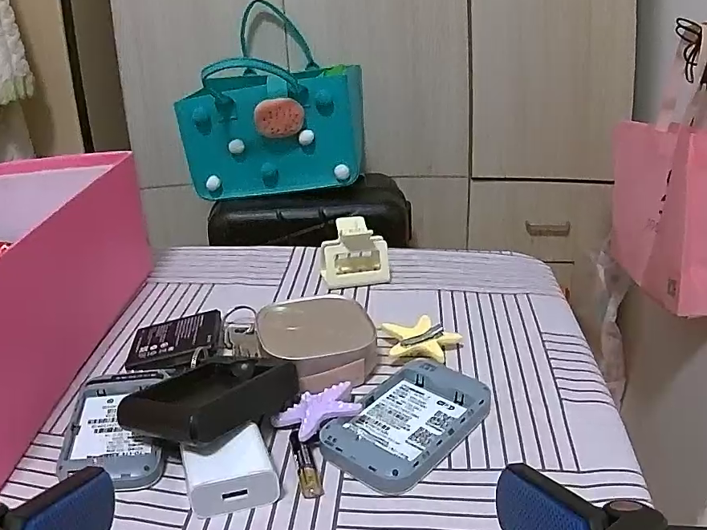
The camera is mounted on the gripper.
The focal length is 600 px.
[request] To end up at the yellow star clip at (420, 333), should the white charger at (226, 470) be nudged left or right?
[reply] right
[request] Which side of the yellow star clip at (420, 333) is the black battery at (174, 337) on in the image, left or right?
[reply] left
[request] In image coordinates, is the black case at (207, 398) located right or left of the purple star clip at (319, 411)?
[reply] left
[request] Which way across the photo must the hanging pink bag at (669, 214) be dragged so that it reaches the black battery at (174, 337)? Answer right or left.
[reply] left
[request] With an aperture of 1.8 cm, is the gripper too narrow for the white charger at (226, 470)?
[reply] yes
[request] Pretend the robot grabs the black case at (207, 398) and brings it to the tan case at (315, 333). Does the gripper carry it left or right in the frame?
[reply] right
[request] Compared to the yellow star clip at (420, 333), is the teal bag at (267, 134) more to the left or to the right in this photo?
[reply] left
